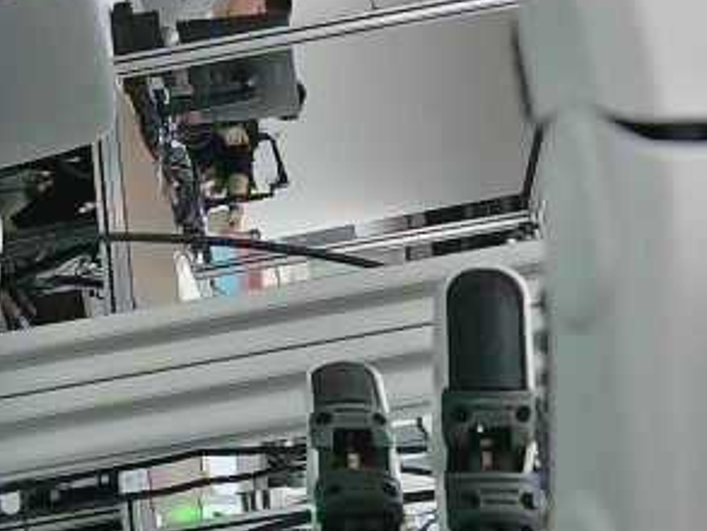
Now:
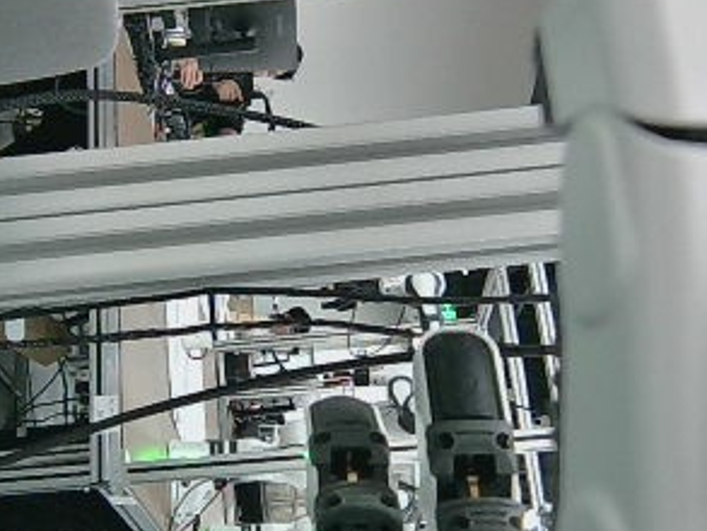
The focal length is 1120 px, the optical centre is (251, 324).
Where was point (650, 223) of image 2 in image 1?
moved
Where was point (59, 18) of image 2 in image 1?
[57, 97]
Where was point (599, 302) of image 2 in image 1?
on the gripper
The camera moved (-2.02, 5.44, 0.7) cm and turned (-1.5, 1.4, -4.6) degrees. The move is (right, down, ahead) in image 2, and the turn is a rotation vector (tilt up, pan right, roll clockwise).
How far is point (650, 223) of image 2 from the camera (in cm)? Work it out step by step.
Same point in image 1: it moved, so can't triangulate
Depth ≈ 7.8 cm
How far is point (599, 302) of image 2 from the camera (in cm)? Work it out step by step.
Same point in image 1: it moves with the camera, so can't triangulate
Depth ≈ 8.1 cm
